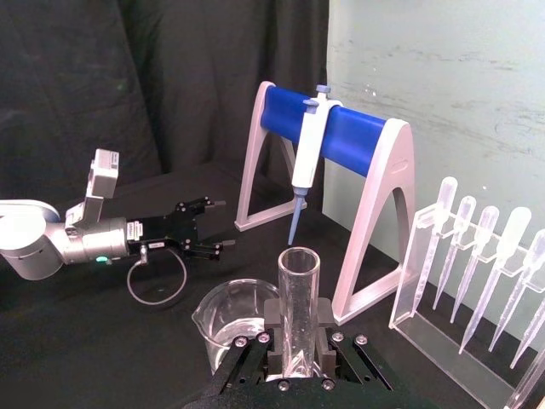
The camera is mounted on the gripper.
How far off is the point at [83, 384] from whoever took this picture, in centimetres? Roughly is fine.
Approximately 41cm.
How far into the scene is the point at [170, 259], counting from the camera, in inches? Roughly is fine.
Approximately 24in.
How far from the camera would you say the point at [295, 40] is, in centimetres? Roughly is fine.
The point at [295, 40] sits about 87cm away.
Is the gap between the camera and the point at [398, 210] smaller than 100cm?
yes
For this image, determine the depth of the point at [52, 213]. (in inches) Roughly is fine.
Approximately 18in.
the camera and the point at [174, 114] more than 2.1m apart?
no
